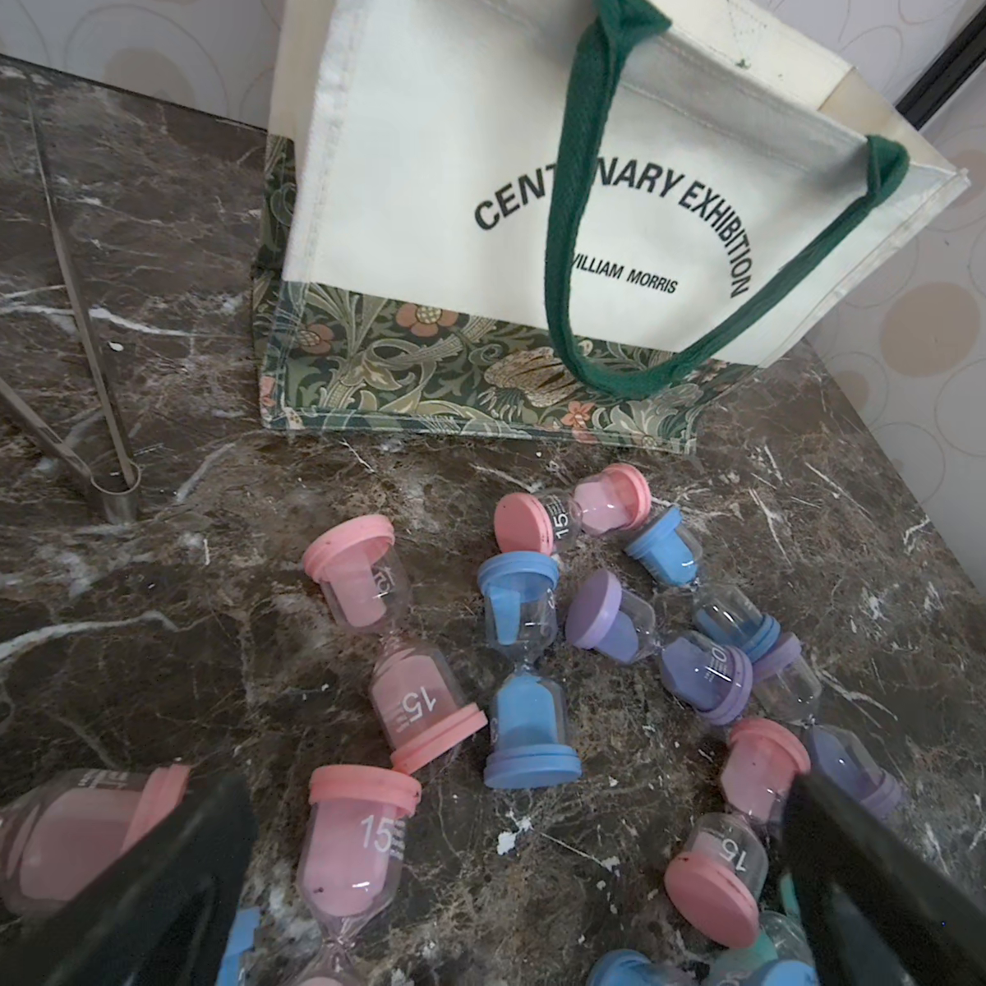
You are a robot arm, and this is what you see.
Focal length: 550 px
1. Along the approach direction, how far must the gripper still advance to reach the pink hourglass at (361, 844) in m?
Close to 0.058 meters.
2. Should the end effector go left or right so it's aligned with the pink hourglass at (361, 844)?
That's left.
